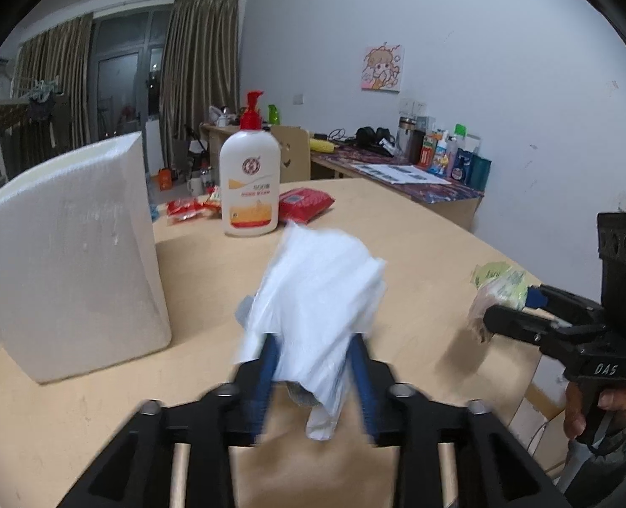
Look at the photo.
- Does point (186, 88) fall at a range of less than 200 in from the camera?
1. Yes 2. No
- 1.
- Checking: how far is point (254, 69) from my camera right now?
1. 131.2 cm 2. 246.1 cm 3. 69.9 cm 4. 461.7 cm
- 2.
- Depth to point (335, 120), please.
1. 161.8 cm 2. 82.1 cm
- 1.
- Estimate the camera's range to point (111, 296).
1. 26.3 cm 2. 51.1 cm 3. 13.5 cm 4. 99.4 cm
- 3.
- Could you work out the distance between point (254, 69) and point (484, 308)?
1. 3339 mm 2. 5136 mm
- 1.
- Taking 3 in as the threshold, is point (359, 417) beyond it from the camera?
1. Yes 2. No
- 1.
